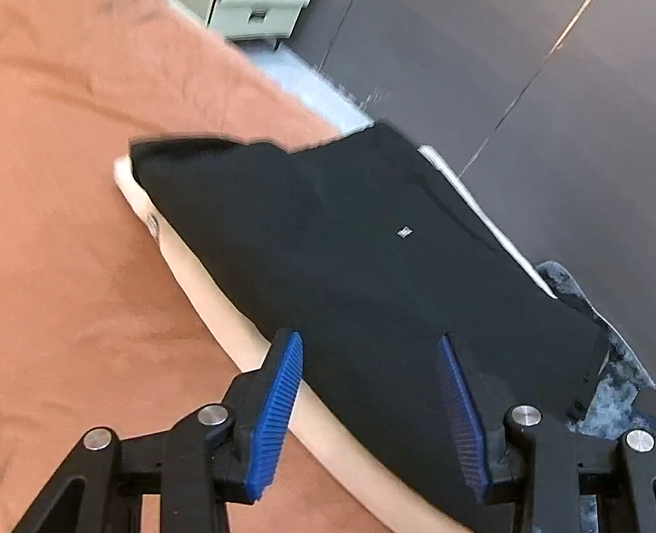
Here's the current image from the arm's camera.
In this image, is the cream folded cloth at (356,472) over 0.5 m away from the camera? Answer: No
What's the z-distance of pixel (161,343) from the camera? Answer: Roughly 0.263 m
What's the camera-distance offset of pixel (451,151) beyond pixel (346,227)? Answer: Roughly 0.935 m
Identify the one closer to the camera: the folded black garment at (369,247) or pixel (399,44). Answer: The folded black garment at (369,247)
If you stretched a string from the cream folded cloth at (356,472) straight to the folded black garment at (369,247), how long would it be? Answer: Roughly 0.152 m
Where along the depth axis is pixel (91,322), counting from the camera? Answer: Roughly 0.252 m
